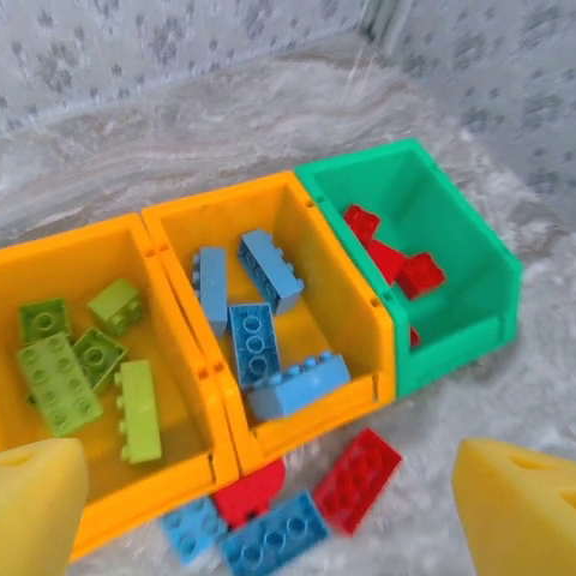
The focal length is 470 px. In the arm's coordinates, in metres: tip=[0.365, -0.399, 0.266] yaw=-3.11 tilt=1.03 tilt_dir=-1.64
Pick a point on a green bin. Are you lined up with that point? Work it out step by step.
Green bin: at (473, 258)
Spot straight below the gripper: (207, 548)
Error right in the image ≈ 0.195 m
Error up in the image ≈ 0.203 m
Image right, in the arm's axes = (cos(yaw), sin(yaw)) = (cos(-3.11), sin(-3.11)) = (-1.000, -0.032)
Image up, in the arm's axes = (-sin(yaw), cos(yaw)) = (0.032, -1.000)
Move = error right · image right + error up · image up = 0.195 · (-1.000, -0.032) + 0.203 · (0.032, -1.000) = (-0.189, -0.209) m
New position = tip + move = (0.365, -0.399) + (-0.189, -0.209) = (0.176, -0.608) m
Distance to move = √((-0.189)² + (-0.209)²) = 0.282 m
Lined up (within 0.02 m)? 0.282 ≥ 0.02, so no
